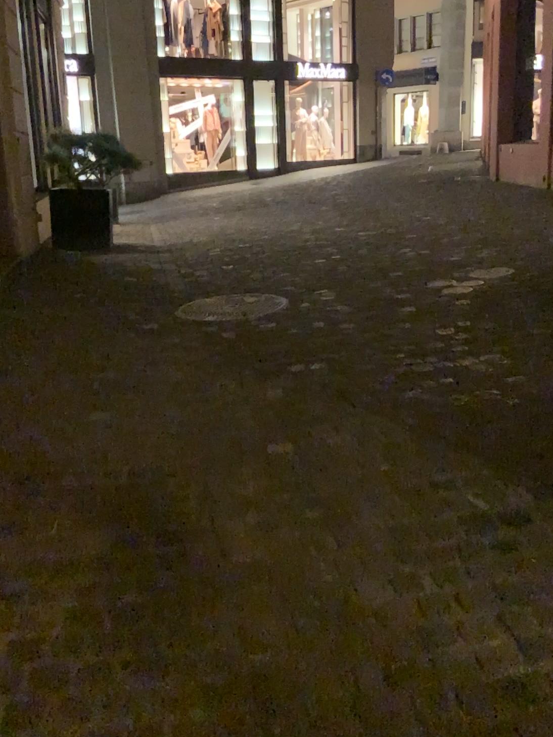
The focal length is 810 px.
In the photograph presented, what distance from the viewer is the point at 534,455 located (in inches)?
108

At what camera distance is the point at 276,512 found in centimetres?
252

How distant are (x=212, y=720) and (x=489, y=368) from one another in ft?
7.06

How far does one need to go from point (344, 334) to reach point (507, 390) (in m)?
1.10

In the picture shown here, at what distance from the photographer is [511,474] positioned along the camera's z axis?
2635 mm

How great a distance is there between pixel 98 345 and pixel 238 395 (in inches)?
41.5

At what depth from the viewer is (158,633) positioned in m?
2.01

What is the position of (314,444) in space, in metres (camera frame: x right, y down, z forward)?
(0.14, 0.27, 2.93)

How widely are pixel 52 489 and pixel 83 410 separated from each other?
0.68 m

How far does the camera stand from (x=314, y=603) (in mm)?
2112

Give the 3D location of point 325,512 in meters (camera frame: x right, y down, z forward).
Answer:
(0.15, 0.44, 2.51)

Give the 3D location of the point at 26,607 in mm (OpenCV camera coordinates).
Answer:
(-628, 599, 2088)

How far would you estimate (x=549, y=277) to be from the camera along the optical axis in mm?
4774

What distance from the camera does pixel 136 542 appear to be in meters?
2.37

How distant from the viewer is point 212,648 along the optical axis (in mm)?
1963

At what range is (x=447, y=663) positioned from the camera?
1889mm

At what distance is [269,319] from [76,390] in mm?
1351
